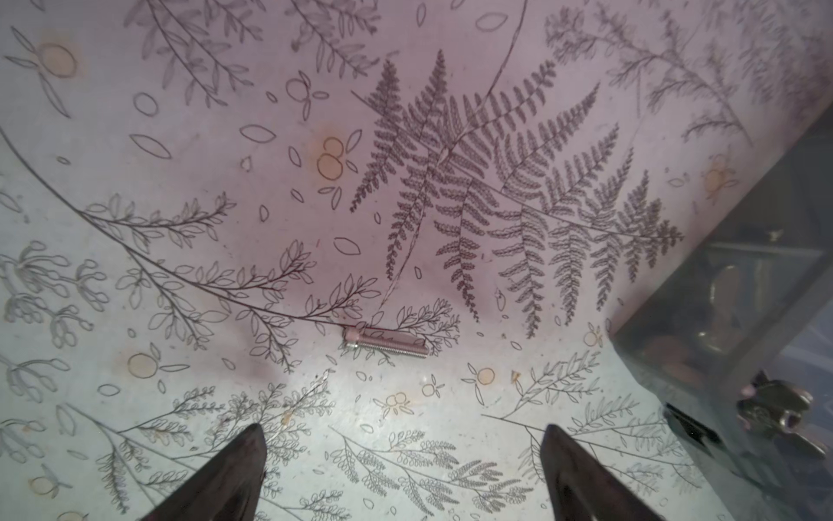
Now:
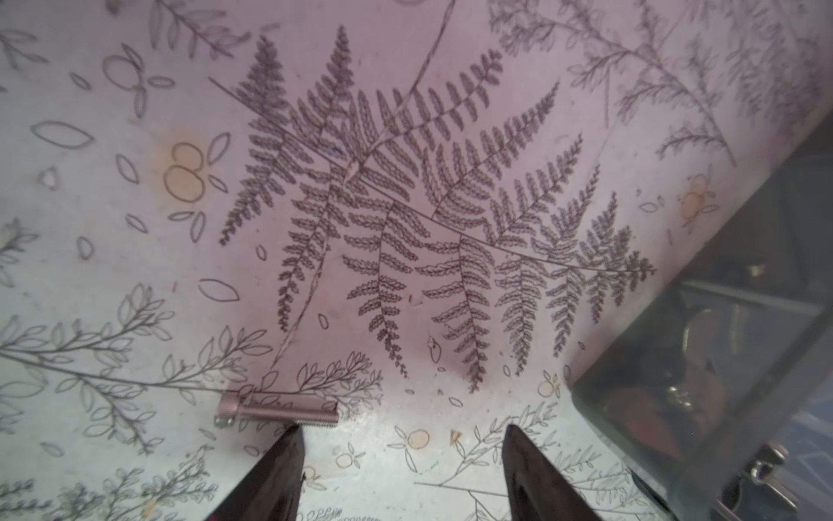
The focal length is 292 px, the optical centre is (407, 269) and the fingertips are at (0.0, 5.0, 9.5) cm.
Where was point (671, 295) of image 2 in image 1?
[698, 257]
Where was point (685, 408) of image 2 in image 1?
[714, 351]
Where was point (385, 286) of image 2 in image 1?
[464, 245]
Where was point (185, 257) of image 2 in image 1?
[326, 220]
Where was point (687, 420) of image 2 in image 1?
[716, 359]
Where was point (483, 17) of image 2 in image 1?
[541, 36]
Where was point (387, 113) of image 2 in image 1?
[469, 112]
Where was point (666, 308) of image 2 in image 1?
[693, 269]
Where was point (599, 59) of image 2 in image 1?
[632, 63]
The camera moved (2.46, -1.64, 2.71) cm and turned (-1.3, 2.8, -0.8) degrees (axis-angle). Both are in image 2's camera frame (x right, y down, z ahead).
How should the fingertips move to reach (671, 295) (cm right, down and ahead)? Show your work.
In image 1: (698, 257)
Lens distortion: small
Corrected for the turn = (698, 257) rotated by (1.3, -2.8, 0.8) degrees = (671, 255)
Parallax in y = 255 - 295 = -40 px
Pixels from centre = 255 - 269 = -14 px
Depth = (focal length · move down - pixels from centre · move ahead) / parallax = (292 · (-1.64) - (-14) · 2.71) / (-40) = (-478.88 - (-37.94)) / (-40) = -440.94 / (-40) = 11.0 cm
Right of the camera = (x - centre x) · depth / focal length = (671 - 407) · 11.0 / 292 = 9.9 cm
Down from the camera = (y - centre y) · depth / focal length = (295 - 269) · 11.0 / 292 = 1.0 cm
From the fingertips = (right, down, depth) - fingertips = (9.9, 1.0, 11.0) - (0.0, 5.0, 9.5) = (9.9, -4.0, 1.5) cm
Is that point where the fingertips would close? no
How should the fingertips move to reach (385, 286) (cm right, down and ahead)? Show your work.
In image 1: (464, 245)
Lens distortion: small
Corrected for the turn = (464, 245) rotated by (1.3, -2.8, 0.8) degrees = (450, 239)
Parallax in x = 450 - 385 = 65 px
Pixels from centre = 450 - 407 = 43 px
Depth = (focal length · move right - pixels from centre · move ahead) / parallax = (292 · 2.46 - 43 · 2.71) / 65 = (718.32 - 116.53) / 65 = 601.79 / 65 = 9.3 cm
Right of the camera = (x - centre x) · depth / focal length = (385 - 407) · 9.3 / 292 = -0.7 cm
Down from the camera = (y - centre y) · depth / focal length = (286 - 269) · 9.3 / 292 = 0.5 cm
From the fingertips = (right, down, depth) - fingertips = (-0.7, 0.5, 9.3) - (0.0, 5.0, 9.5) = (-0.7, -4.5, -0.2) cm
Is that point where the fingertips would close? no
